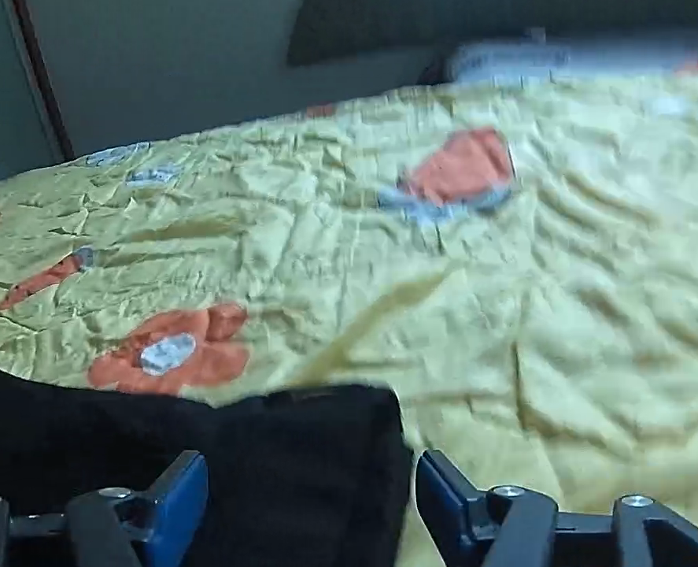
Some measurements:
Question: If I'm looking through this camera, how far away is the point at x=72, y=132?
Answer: 160.9 cm

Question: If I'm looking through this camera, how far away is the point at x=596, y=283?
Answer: 27.9 cm

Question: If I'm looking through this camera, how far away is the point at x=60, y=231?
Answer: 54.3 cm

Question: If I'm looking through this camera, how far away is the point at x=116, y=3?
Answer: 140.0 cm

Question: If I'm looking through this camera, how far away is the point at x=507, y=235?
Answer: 34.4 cm

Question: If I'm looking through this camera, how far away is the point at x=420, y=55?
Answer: 136.9 cm

